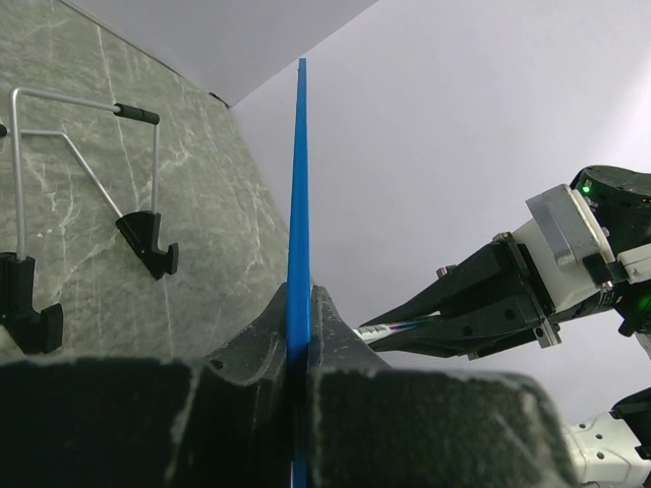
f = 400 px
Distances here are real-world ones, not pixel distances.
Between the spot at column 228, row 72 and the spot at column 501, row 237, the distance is 28.1 in.
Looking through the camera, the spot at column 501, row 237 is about 10.7 in away.
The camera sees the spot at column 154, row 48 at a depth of 27.1 in.
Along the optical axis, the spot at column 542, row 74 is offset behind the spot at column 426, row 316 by 16.0 in.
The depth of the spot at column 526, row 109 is 28.5 in.
